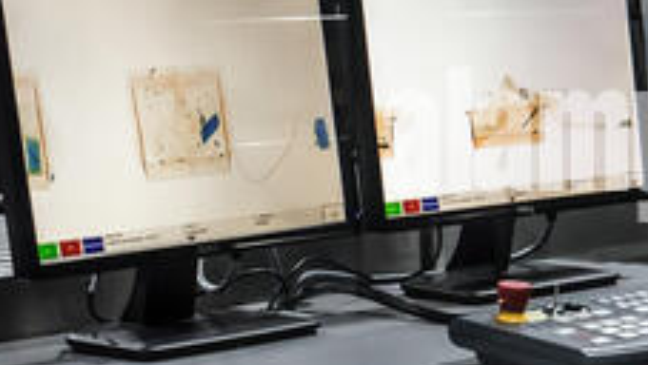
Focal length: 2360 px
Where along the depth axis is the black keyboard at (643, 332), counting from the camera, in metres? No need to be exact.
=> 2.6
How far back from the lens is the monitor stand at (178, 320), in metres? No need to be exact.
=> 2.7
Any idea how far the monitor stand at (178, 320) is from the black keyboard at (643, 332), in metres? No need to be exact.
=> 0.6
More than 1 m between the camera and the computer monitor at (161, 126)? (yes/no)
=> yes
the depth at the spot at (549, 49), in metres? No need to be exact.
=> 3.1
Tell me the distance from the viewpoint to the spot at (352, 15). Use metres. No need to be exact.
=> 2.8
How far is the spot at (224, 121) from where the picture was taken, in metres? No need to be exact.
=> 2.7
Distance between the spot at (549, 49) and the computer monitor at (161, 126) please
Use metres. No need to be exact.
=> 0.6
